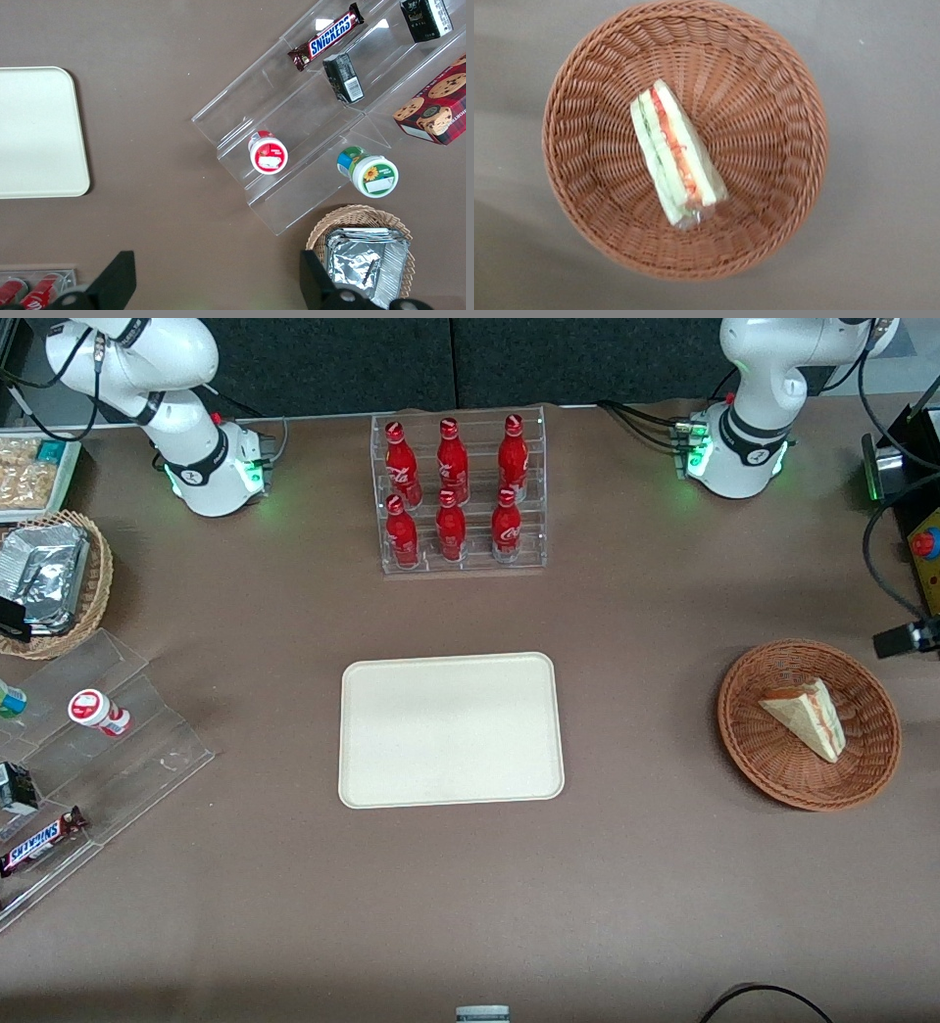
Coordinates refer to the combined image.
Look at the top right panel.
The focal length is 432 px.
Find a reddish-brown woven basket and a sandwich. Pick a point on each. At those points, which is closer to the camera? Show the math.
Reddish-brown woven basket: pixel (772, 102), depth ≈ 45.6 cm
Sandwich: pixel (675, 154), depth ≈ 40.4 cm
Compare the depths: 40.4 < 45.6
Answer: sandwich
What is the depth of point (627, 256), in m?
0.49
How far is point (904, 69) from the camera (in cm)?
44.1
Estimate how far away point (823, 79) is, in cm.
45.3
